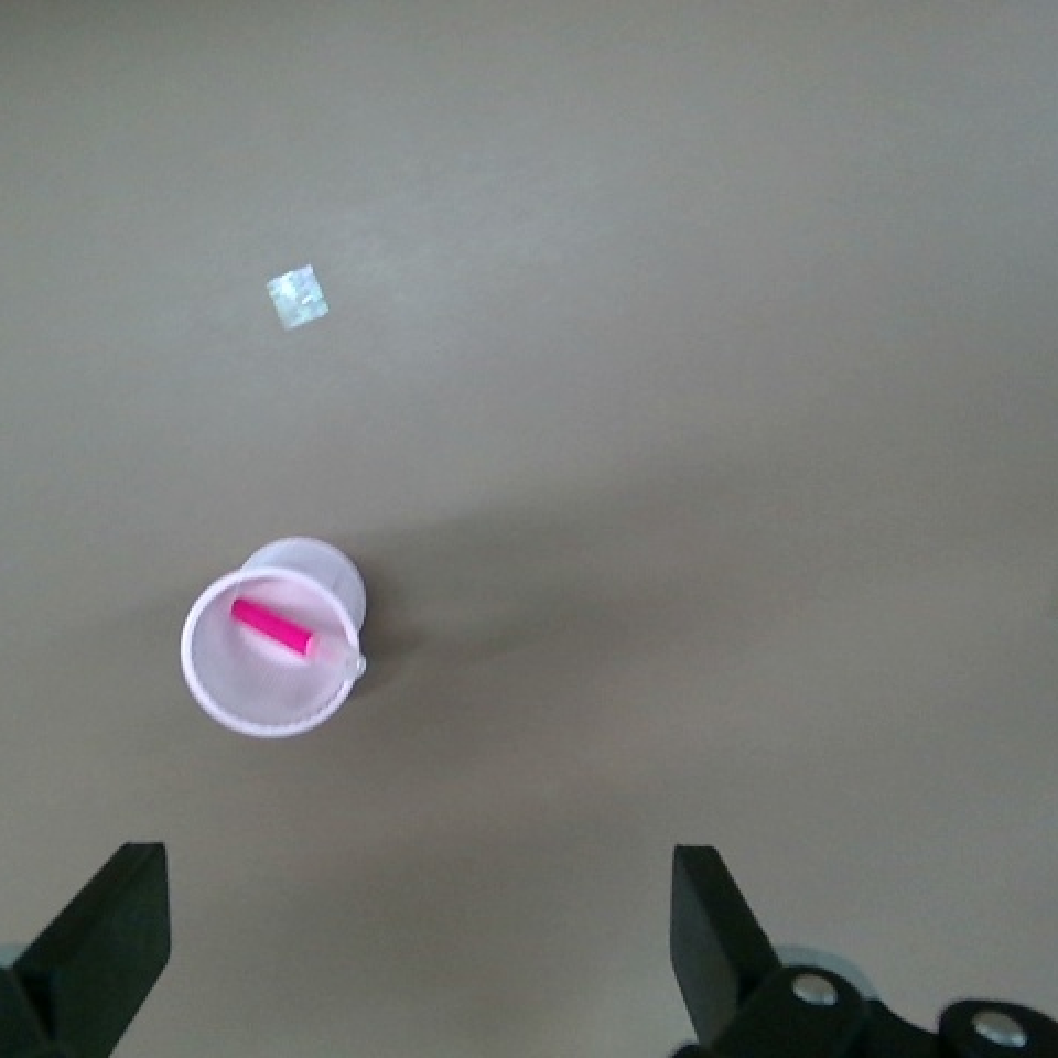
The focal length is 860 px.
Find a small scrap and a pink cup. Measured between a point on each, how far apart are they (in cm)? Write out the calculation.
Small scrap: pixel (296, 296), depth ≈ 49.5 cm
Pink cup: pixel (311, 578), depth ≈ 43.4 cm
Gap in the image plane ≈ 16.2 cm
Depth gap = 49.5 − 43.4 = 6.1 cm
Total distance = √(gap in the image plane² + depth gap²) = √(16.2² + 6.1²) = 17.3 cm
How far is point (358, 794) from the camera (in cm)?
55.6
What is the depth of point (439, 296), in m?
0.500
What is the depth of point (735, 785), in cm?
57.0
